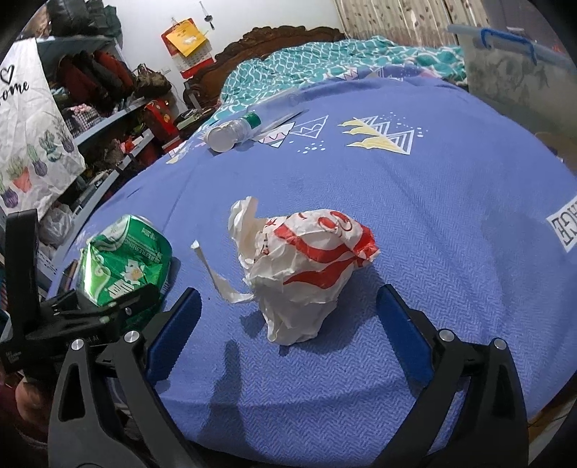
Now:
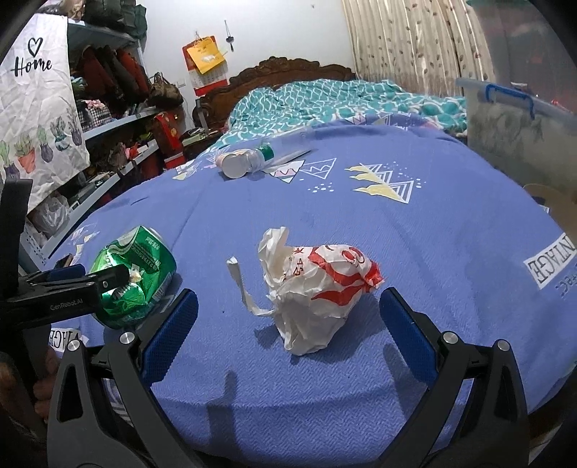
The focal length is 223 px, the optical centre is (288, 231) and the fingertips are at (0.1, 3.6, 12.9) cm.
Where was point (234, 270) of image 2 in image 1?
[199, 255]
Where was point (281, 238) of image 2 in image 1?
[247, 210]
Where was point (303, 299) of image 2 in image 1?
[275, 283]
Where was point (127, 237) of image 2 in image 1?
[117, 230]
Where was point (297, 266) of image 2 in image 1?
[263, 243]
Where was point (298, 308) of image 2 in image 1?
[273, 294]
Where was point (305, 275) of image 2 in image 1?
[271, 254]
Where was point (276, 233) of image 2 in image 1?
[244, 205]
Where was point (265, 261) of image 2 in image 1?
[235, 240]
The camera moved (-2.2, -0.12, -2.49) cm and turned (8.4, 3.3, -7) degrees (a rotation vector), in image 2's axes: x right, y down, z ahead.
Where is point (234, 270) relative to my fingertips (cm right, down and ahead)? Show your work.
Same point in image 1: (199, 255)
Lens distortion: small
Without the rotation = (199, 255) rotated by (-8.4, -3.3, 7) degrees = (177, 277)
Parallax in x = 177 - 234 = -57 px
Pixels from centre = 177 - 288 = -111 px
Depth = (focal length · move right - pixels from centre · move ahead) / parallax = (223 · (-2.2) - (-111) · (-2.49)) / (-57) = (-490.6 - 276.39) / (-57) = -766.99 / (-57) = 13.5 cm
Right of the camera = (x - centre x) · depth / focal length = (234 - 288) · 13.5 / 223 = -3.3 cm
Down from the camera = (y - centre y) · depth / focal length = (270 - 231) · 13.5 / 223 = 2.4 cm
From the fingertips = (right, down, depth) - fingertips = (-3.3, 2.4, 13.5) - (0.1, 3.6, 12.9) = (-3.4, -1.2, 0.6) cm
Would closing now pinch that exact spot? maybe
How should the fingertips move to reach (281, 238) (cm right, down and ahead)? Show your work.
Same point in image 1: (247, 210)
Lens distortion: small
Without the rotation = (247, 210) rotated by (-8.4, -3.3, 7) degrees = (235, 237)
Parallax in x = 235 - 281 = -46 px
Pixels from centre = 235 - 288 = -53 px
Depth = (focal length · move right - pixels from centre · move ahead) / parallax = (223 · (-2.2) - (-53) · (-2.49)) / (-46) = (-490.6 - 131.97) / (-46) = -622.57 / (-46) = 13.5 cm
Right of the camera = (x - centre x) · depth / focal length = (281 - 288) · 13.5 / 223 = -0.4 cm
Down from the camera = (y - centre y) · depth / focal length = (238 - 231) · 13.5 / 223 = 0.4 cm
From the fingertips = (right, down, depth) - fingertips = (-0.4, 0.4, 13.5) - (0.1, 3.6, 12.9) = (-0.5, -3.2, 0.6) cm
Would closing now pinch that exact spot? no
